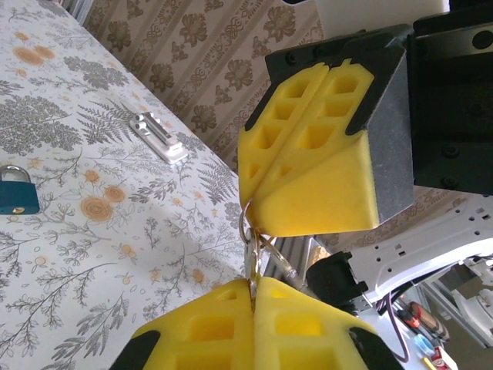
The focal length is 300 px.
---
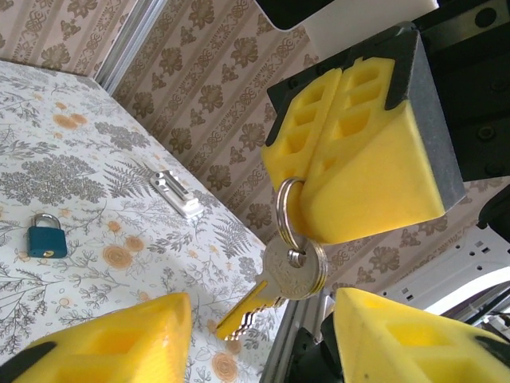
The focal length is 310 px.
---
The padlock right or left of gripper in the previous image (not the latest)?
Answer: Left.
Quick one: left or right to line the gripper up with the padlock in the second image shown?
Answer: Left.
